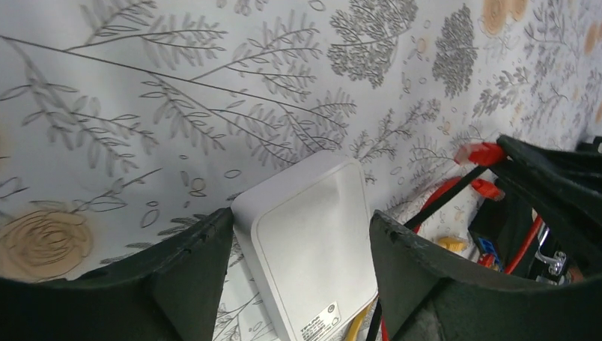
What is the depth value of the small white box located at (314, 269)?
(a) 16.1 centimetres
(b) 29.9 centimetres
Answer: a
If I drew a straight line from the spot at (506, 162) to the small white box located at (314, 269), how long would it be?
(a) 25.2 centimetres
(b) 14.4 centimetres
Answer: b
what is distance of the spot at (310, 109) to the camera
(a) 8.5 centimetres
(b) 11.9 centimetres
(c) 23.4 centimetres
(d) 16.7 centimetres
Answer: d
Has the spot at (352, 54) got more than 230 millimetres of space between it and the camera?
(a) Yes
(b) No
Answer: b
